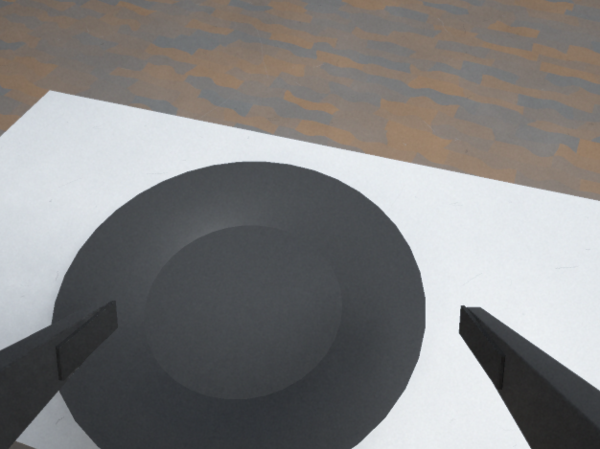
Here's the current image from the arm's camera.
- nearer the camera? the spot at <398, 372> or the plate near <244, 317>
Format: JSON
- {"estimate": "spot at <398, 372>"}
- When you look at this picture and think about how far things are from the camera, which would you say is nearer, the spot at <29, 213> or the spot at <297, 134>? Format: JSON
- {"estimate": "spot at <29, 213>"}
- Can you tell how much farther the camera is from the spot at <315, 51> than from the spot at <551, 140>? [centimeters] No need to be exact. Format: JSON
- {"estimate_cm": 7}
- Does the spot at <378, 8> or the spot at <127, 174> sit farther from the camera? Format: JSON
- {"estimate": "spot at <378, 8>"}
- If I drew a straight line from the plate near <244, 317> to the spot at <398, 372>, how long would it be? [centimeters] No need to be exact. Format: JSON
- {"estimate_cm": 7}
